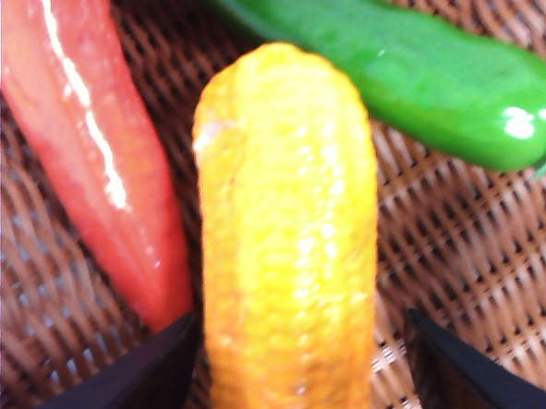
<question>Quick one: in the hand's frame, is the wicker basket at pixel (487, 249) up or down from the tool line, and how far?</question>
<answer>Should be 1.2cm up.</answer>
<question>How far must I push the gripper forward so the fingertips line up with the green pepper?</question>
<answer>The green pepper is 0.6cm ahead.</answer>
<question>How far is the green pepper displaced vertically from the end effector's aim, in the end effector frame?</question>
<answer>6.3cm up relative to the gripper axis.</answer>
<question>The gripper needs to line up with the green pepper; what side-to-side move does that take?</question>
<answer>4.3cm to the right to line up with the green pepper.</answer>
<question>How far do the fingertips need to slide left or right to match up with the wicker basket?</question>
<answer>From here, 6.1cm to the right.</answer>
